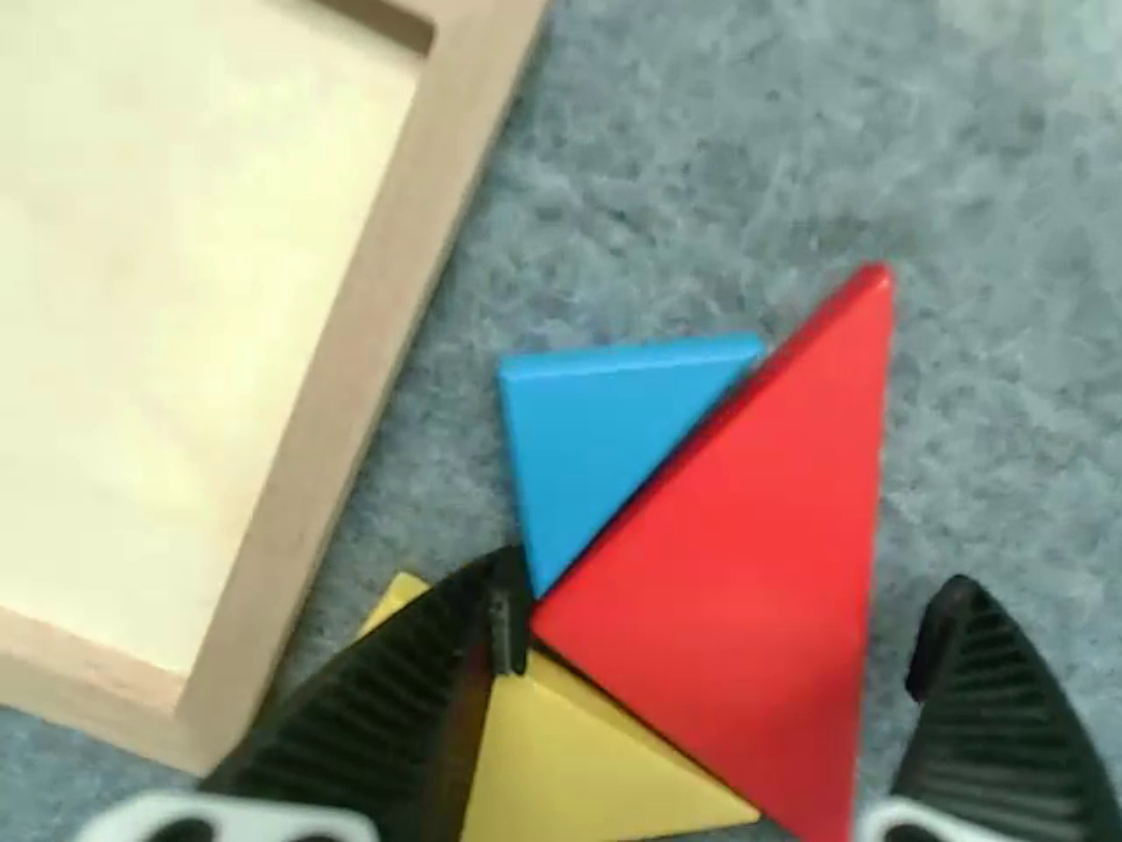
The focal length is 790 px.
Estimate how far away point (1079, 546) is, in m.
0.120
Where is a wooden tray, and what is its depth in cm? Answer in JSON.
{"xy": [213, 302], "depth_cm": 10.5}
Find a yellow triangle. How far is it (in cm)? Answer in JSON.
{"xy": [570, 770], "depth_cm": 12.1}
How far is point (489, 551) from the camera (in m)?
0.119
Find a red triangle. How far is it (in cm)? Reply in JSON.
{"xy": [714, 609], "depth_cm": 11.1}
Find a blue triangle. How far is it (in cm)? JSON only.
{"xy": [593, 416], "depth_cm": 10.4}
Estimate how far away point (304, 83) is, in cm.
9.6
